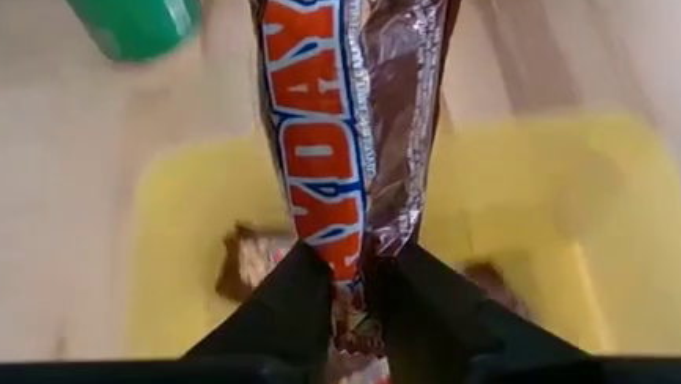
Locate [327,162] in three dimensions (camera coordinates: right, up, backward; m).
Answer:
(-0.002, 0.005, -0.082)

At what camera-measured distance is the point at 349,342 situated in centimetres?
9.7

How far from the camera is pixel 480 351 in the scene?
2.41 inches

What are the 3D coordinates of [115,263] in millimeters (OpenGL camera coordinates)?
(-106, -34, -235)

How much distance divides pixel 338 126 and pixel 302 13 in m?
0.018

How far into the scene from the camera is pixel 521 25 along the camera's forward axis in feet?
0.931

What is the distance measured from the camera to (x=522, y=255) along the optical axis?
0.748ft

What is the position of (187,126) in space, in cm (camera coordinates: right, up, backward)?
(-8.1, 3.5, -26.4)

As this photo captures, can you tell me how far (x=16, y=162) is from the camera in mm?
259

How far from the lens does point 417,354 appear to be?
79mm

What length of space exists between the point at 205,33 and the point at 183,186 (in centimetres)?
13.7

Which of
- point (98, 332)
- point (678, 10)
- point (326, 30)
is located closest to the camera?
point (326, 30)

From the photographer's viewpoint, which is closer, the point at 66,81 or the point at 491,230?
the point at 491,230

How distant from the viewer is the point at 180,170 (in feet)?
0.604

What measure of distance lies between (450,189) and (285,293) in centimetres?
15.0

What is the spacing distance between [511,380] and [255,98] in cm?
23.7

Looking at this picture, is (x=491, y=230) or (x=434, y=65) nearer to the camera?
(x=434, y=65)

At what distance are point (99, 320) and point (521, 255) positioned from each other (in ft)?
0.620

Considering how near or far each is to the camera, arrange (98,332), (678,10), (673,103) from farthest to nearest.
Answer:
(678,10)
(673,103)
(98,332)

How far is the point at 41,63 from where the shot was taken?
0.286m

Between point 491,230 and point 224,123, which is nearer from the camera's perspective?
point 491,230

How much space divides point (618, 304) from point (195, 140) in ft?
0.677

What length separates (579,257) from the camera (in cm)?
22.6
